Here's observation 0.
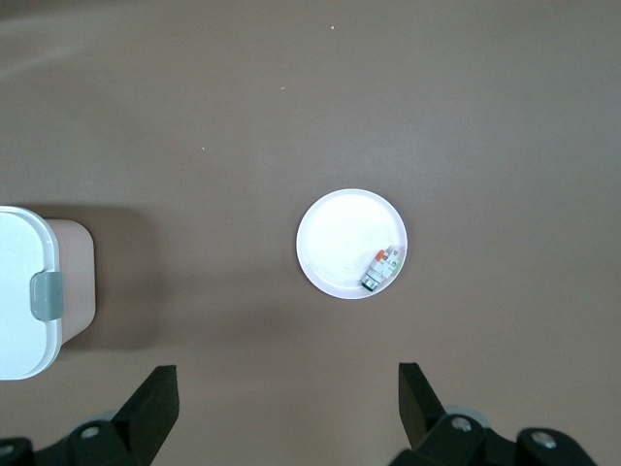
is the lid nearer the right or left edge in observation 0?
left

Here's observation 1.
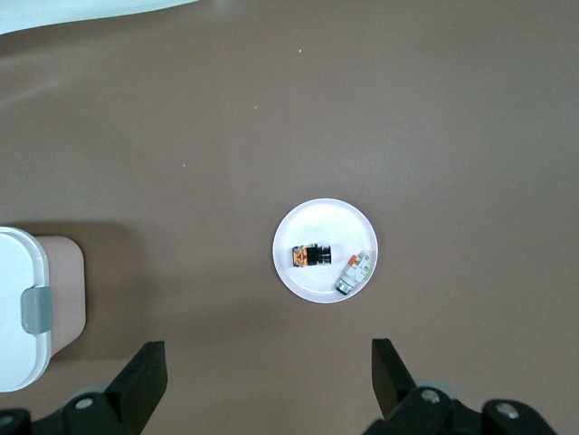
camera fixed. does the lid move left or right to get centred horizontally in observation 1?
right

